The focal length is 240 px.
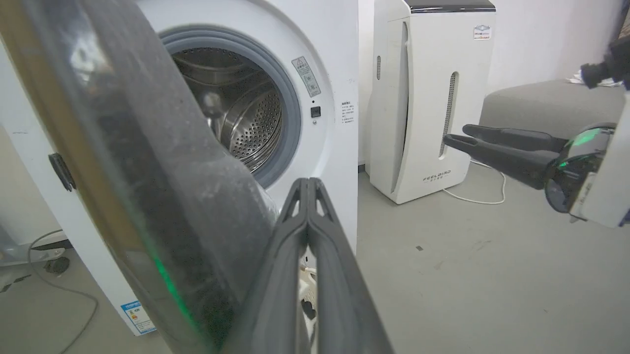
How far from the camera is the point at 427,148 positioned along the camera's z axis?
0.88m

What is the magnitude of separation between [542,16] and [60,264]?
2.37m

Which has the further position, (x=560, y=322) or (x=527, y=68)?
(x=527, y=68)

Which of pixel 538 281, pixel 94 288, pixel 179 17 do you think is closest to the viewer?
pixel 179 17

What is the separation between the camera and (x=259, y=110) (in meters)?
0.81

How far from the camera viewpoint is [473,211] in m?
0.91

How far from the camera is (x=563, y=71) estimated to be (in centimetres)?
133.5

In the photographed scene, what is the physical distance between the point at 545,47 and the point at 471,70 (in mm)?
897

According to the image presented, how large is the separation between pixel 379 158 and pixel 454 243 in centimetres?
41.7

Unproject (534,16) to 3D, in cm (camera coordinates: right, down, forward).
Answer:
(111.5, -77.8, 111.0)

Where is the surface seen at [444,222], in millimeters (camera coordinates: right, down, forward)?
(486, 187, 869)

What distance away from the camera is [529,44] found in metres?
1.17

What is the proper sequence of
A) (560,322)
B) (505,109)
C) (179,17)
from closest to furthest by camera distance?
(179,17) → (560,322) → (505,109)

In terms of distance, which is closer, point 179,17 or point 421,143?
point 179,17

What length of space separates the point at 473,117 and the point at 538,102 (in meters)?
0.44

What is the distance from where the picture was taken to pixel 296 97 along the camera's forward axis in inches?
19.14

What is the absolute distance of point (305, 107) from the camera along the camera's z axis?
0.50 metres

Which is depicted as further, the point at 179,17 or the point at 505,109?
the point at 505,109

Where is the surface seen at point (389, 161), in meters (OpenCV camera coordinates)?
(0.304, -0.040, 0.940)

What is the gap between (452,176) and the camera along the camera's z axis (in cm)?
100.8

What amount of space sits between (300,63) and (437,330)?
66.5 centimetres

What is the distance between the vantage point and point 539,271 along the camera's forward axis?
25.55 inches

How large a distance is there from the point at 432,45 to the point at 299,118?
514 mm
